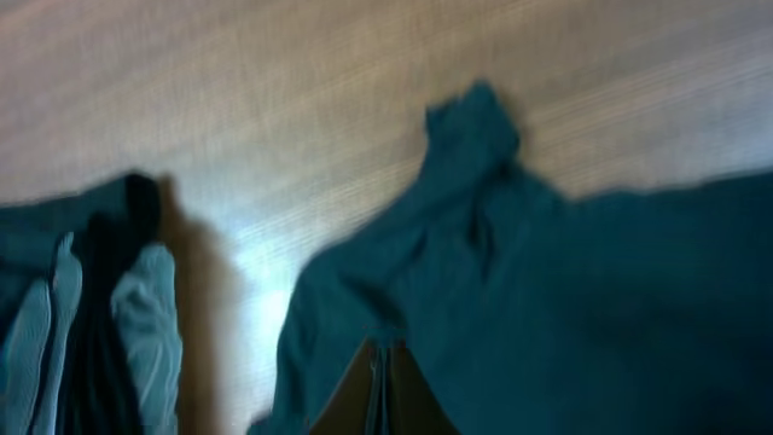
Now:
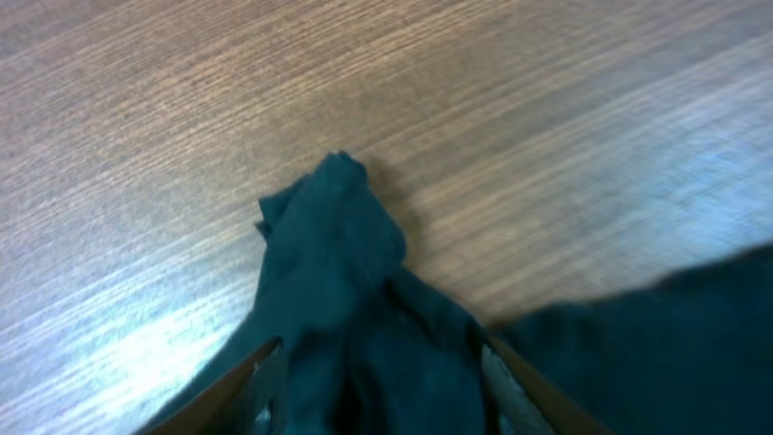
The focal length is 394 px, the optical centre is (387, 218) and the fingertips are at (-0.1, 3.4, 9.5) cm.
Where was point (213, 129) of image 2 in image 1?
[391, 61]
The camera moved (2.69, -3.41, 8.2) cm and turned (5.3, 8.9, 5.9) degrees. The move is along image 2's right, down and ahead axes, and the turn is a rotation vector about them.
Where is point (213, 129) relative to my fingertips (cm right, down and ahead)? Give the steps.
In image 1: (391, 61)
Lens distortion: small
Without the rotation = (391, 61) rotated by (-5.3, -8.9, -5.9) degrees = (316, 104)
Parallax in x = 316 - 213 = 103 px
Pixels from centre = 316 - 387 = -71 px
Depth = (focal length * move right - pixels from centre * move ahead) / parallax = (394 * 2.69 - (-71) * 8.2) / 103 = (1059.86 - (-582.2)) / 103 = 1642.06 / 103 = 15.9 cm
Right of the camera = (x - centre x) * depth / focal length = (213 - 387) * 15.9 / 394 = -7.0 cm
Down from the camera = (y - centre y) * depth / focal length = (129 - 218) * 15.9 / 394 = -3.6 cm
Offset = (right, down, depth) - fingertips = (-7.0, -3.6, 15.9) - (-0.1, 3.4, 9.5) = (-6.9, -7.0, 6.4) cm
If I closed now, would that point be between the fingertips? no
